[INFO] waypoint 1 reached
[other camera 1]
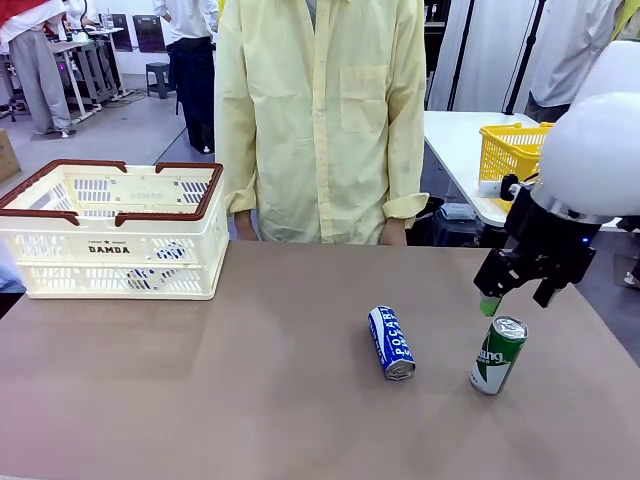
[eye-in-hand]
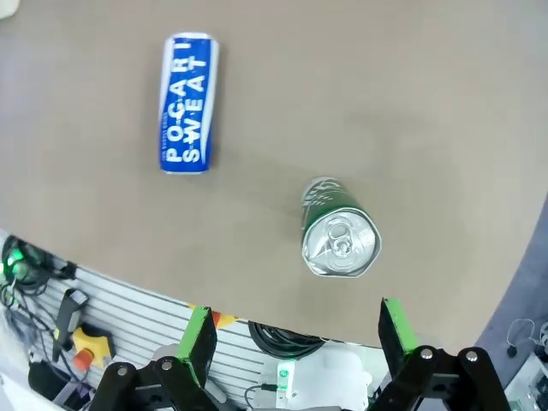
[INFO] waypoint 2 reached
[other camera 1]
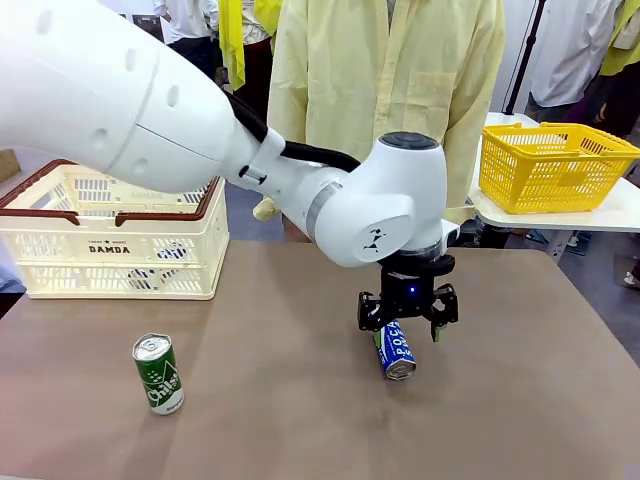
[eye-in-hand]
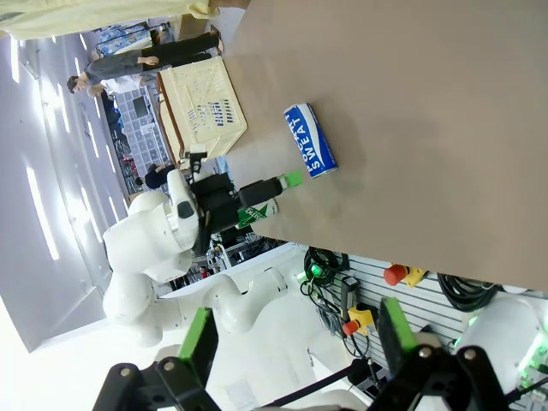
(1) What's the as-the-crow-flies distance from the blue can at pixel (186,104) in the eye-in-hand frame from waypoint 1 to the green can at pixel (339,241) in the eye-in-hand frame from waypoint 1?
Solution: about 17.4 cm
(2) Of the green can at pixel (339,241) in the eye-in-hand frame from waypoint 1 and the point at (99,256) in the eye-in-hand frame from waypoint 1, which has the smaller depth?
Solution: the green can at pixel (339,241) in the eye-in-hand frame from waypoint 1
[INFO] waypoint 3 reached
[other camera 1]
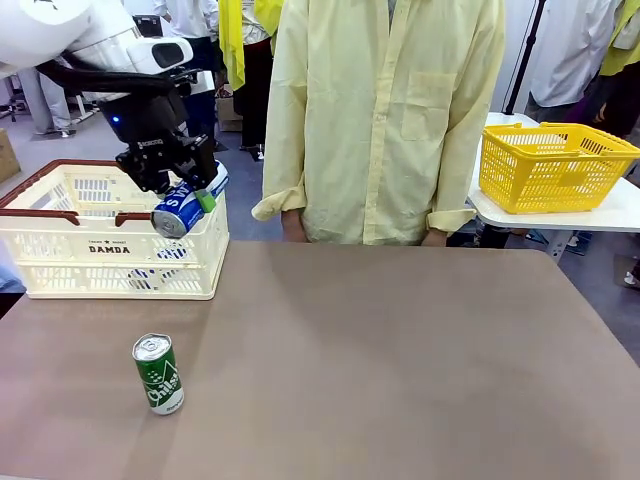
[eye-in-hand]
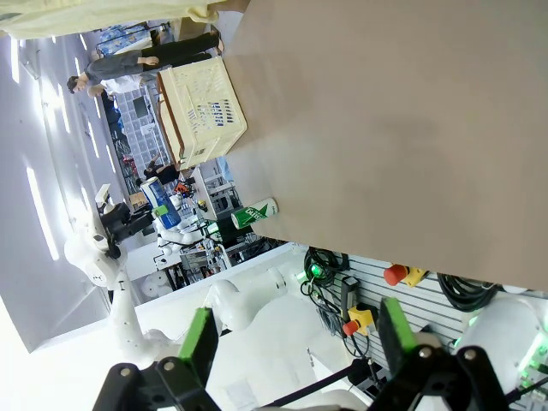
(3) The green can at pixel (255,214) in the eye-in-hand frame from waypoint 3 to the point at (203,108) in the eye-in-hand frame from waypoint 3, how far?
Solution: about 33.4 cm
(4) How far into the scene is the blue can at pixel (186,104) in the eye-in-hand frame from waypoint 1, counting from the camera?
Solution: about 25.1 cm
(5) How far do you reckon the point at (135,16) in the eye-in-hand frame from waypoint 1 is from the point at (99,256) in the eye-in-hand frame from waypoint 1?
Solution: about 29.7 cm
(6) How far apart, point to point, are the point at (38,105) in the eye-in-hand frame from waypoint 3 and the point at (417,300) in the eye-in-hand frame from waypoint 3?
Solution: about 371.0 cm
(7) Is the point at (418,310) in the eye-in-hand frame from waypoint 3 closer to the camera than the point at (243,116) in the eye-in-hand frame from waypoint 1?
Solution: no
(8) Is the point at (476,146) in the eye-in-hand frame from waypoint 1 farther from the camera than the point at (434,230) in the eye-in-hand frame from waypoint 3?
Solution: no
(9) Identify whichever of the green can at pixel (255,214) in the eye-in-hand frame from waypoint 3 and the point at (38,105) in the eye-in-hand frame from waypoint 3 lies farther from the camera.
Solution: the point at (38,105) in the eye-in-hand frame from waypoint 3
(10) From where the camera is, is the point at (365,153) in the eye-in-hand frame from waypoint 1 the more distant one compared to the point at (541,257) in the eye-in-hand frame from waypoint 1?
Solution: no
